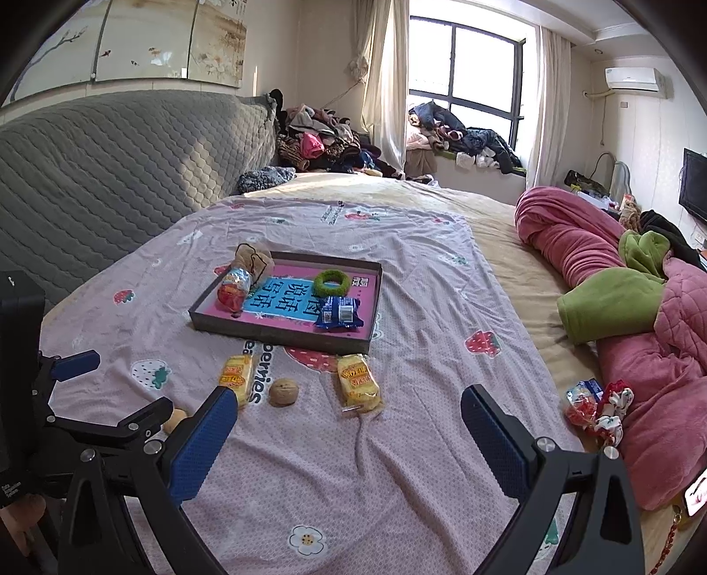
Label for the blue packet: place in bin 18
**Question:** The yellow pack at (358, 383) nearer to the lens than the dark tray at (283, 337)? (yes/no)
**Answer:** Yes.

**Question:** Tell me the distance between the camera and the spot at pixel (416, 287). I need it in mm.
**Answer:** 525 mm.

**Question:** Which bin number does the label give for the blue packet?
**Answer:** The label says the blue packet goes in bin 18.

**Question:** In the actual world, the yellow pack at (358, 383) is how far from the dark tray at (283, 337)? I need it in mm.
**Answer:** 140 mm.

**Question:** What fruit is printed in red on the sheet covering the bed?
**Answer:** Strawberry

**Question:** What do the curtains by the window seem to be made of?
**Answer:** Fabric

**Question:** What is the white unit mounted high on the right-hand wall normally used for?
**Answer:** Cooling or heating the room

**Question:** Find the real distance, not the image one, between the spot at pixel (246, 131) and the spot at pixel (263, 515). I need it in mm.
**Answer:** 1668 mm.

